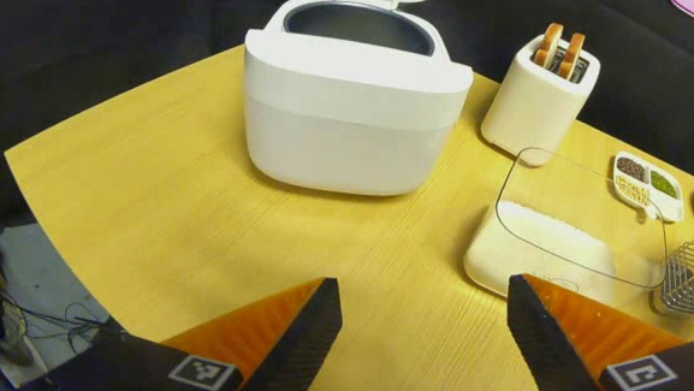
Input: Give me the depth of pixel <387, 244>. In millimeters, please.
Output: 441 millimeters
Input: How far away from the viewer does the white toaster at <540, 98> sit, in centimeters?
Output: 47 centimeters
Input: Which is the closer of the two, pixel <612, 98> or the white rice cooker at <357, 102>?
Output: The white rice cooker at <357, 102>
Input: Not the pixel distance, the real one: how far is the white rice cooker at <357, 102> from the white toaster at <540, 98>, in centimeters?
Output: 30 centimeters
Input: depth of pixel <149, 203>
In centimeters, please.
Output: 42 centimeters
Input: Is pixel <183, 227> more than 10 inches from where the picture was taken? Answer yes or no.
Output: Yes
